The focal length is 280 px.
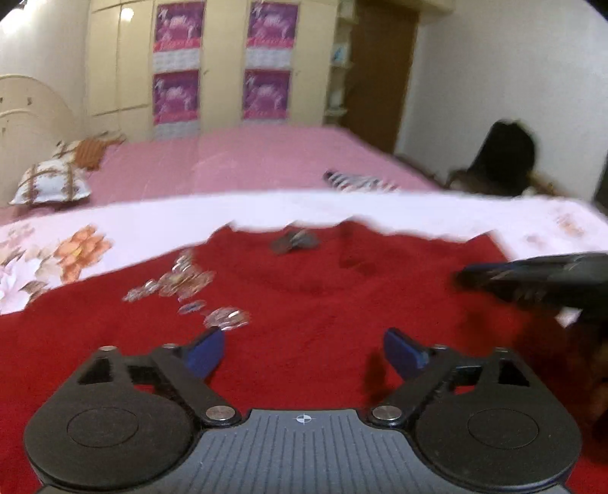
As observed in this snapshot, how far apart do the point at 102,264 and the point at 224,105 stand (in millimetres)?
2307

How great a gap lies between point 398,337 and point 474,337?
94mm

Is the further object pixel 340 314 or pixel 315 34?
pixel 315 34

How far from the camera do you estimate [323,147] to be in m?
1.356

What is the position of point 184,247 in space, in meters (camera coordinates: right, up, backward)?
(-0.097, 0.016, -0.219)

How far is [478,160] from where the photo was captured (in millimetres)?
2012

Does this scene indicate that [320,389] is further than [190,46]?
No

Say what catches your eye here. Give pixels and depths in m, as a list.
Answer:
- dark chair [505, 160]: 1.746 m
- pink bedcover [247, 163]: 1.047 m
- red knit garment [304, 304]: 0.186 m
- white floral bedsheet [266, 213]: 0.296 m

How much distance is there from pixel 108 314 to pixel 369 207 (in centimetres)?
29.1

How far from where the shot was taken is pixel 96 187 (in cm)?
98.8

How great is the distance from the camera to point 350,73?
2.483 m

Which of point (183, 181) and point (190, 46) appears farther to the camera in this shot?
point (190, 46)

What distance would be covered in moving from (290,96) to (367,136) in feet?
4.072

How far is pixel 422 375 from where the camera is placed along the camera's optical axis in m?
0.080

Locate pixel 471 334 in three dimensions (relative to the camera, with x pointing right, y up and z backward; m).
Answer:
(0.119, -0.047, -0.173)

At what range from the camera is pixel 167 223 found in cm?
26.0

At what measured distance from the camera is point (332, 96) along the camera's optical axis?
8.513ft

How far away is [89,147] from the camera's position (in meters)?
1.208
